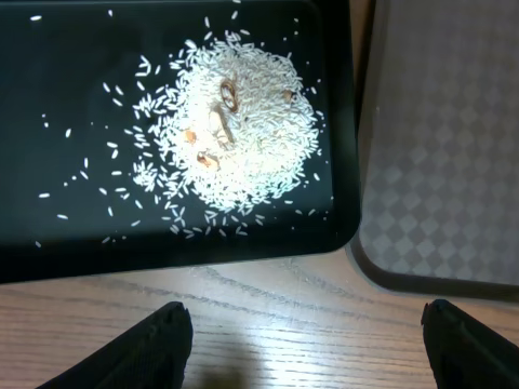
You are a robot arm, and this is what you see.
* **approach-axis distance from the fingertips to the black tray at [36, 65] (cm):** 18.0
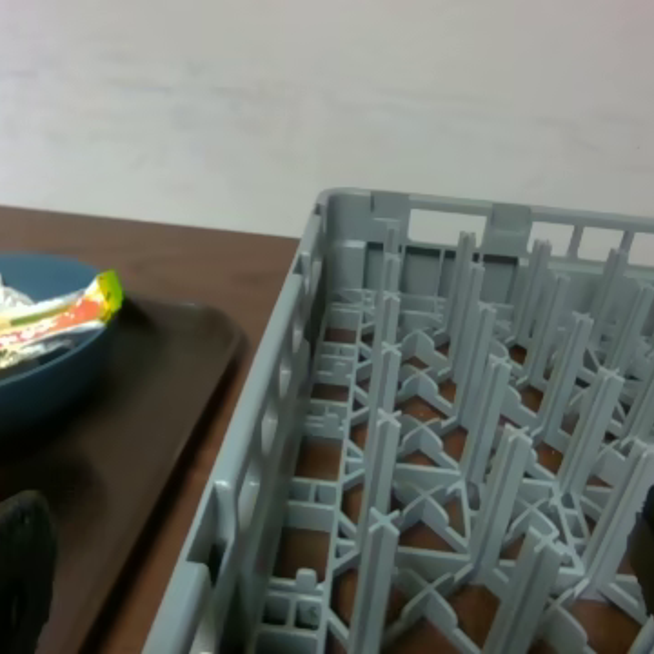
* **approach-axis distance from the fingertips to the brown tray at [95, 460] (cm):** 19.5
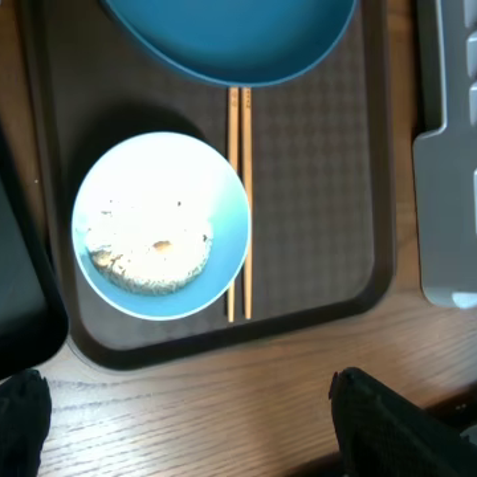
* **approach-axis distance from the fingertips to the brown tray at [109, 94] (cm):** 24.8
